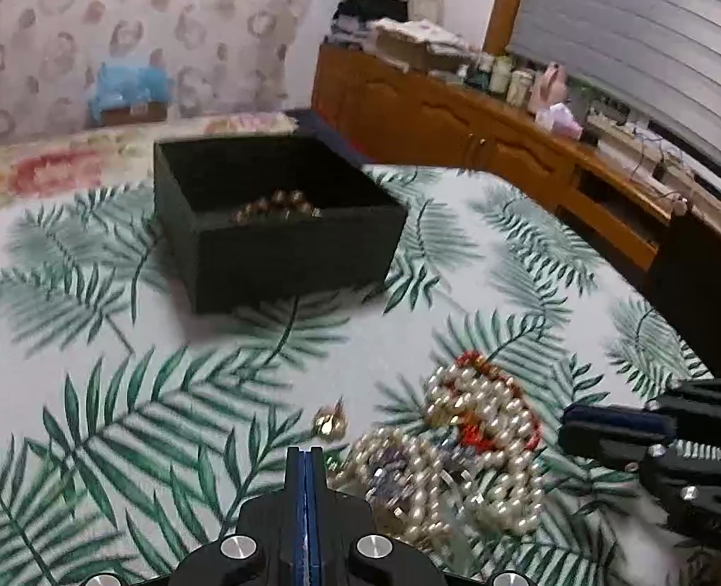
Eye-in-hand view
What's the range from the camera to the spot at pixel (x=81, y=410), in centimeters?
16.0 centimeters.

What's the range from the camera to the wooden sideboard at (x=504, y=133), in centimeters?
140.1 centimeters.

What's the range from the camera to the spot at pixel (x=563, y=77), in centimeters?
141.4 centimeters.

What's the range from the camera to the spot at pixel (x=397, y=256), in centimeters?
31.9 centimeters.

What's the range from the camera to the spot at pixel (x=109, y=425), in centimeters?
15.8 centimeters.

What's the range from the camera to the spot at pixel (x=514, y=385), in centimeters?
23.7 centimeters.

